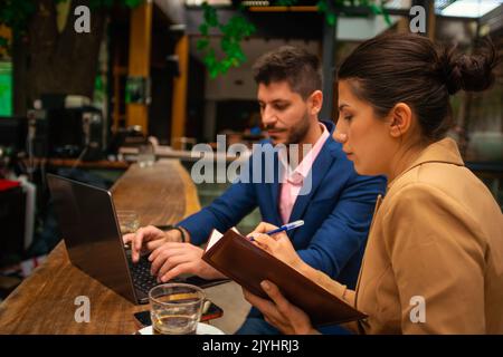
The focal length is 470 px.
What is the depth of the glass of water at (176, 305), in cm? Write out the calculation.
Endpoints: (148, 300), (204, 300)
Physical size ~ 10.1 cm
Apparent size = 204 - 148 = 56 px
Depth = focal length * physical size / apparent size = 470 * 10.1 / 56 = 84.8 cm
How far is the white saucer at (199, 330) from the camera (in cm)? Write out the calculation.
Endpoints: (136, 332), (224, 332)
Physical size ~ 16.3 cm
Apparent size = 224 - 136 = 88 px
Depth = focal length * physical size / apparent size = 470 * 16.3 / 88 = 87.1 cm
